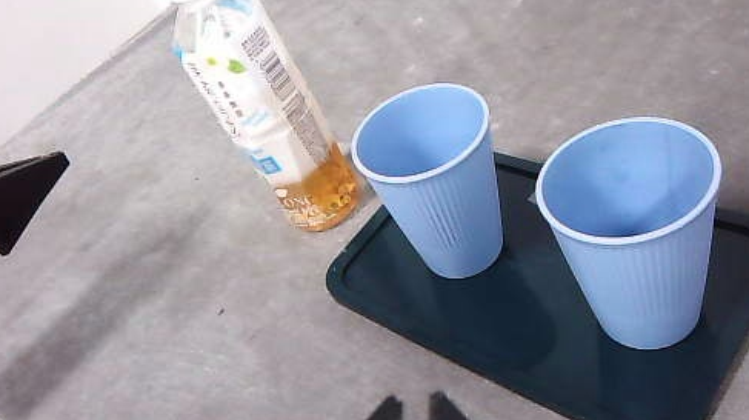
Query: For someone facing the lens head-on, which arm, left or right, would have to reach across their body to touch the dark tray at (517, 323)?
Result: Right.
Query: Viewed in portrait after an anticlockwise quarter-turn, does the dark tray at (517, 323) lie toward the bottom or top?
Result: Top.
